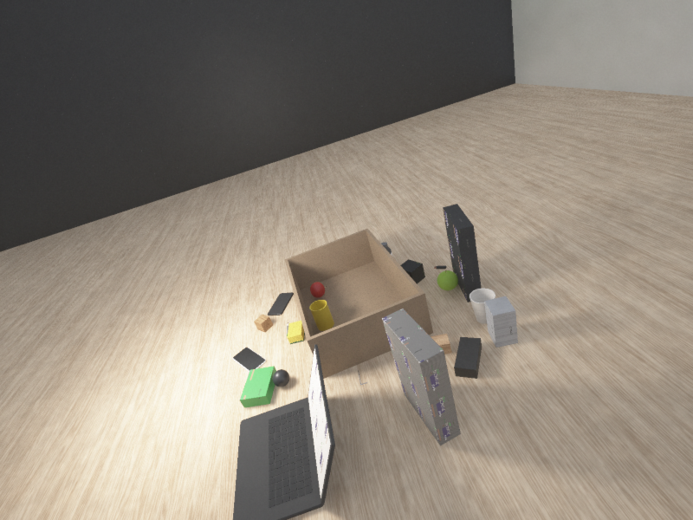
Measured from the camera, the block located at (263, 323) is 5.1 feet away.
Of the two, the laptop located at (286, 457) and the phone located at (280, 304), the farther is the phone.
The nearer to the camera, of the surface at (268, 488) and the surface at (469, 204), is the surface at (268, 488).
